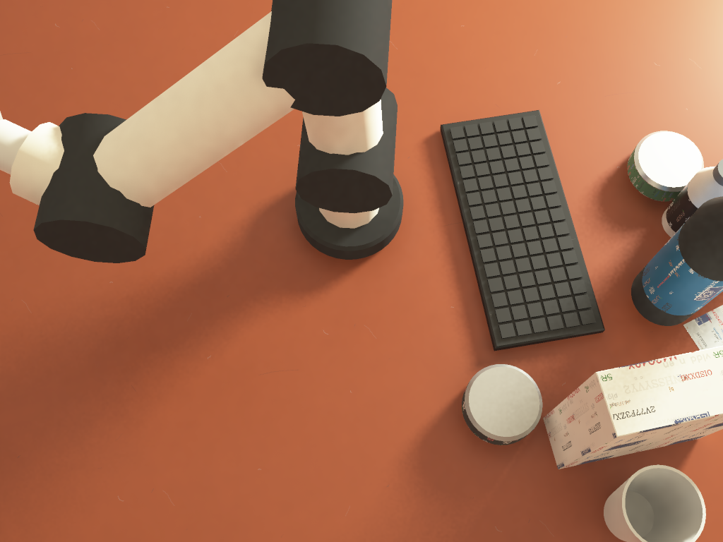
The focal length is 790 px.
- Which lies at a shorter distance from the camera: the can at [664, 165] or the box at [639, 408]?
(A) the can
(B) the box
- (B)
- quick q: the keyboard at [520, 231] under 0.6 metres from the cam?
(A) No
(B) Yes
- (A)
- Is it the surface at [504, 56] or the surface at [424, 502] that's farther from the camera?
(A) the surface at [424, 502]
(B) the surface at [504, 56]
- (B)
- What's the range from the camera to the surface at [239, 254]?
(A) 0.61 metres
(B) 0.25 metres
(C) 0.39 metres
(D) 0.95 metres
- (D)
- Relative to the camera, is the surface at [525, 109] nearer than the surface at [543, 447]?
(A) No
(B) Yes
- (A)
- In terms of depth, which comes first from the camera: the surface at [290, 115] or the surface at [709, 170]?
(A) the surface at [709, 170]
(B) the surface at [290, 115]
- (A)
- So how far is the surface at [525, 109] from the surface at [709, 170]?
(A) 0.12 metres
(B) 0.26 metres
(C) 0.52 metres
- (B)
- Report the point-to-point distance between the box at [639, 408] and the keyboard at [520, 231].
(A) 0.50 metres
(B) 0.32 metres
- (B)
